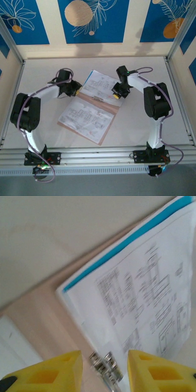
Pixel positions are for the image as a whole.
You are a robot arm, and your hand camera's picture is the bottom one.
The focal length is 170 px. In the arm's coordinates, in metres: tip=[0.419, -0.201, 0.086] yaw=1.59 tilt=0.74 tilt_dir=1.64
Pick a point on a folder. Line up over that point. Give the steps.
Folder: at (93, 297)
Spot straight below the gripper: (53, 316)
Error right in the image: about 0.042 m
Error up in the image: about 0.006 m
Image right, in the arm's axes = (cos(yaw), sin(yaw)) = (cos(1.59), sin(1.59)) = (-0.019, 1.000)
Image up, in the arm's axes = (-sin(yaw), cos(yaw)) = (-1.000, -0.019)
Move = error right * image right + error up * image up = 0.042 * (-0.019, 1.000) + 0.006 * (-1.000, -0.019) = (-0.007, 0.042) m
Goal = tip + move = (0.419, -0.201) + (-0.007, 0.042) = (0.412, -0.159) m
Distance to move = sqrt((-0.007)^2 + 0.042^2) = 0.043 m
Lined up to begin with (within 0.02 m)? 0.043 >= 0.02, so no
